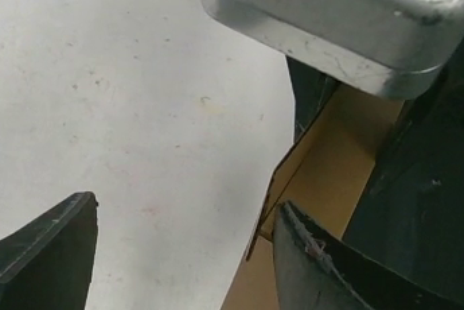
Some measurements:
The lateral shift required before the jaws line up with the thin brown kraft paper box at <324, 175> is 0.048 m to the right.
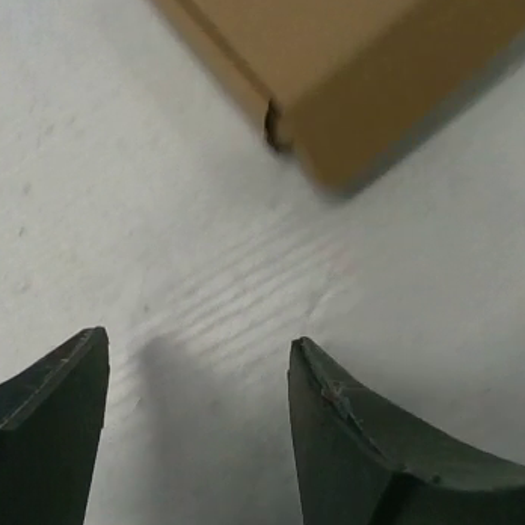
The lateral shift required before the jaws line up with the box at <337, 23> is 0.034 m to the right.
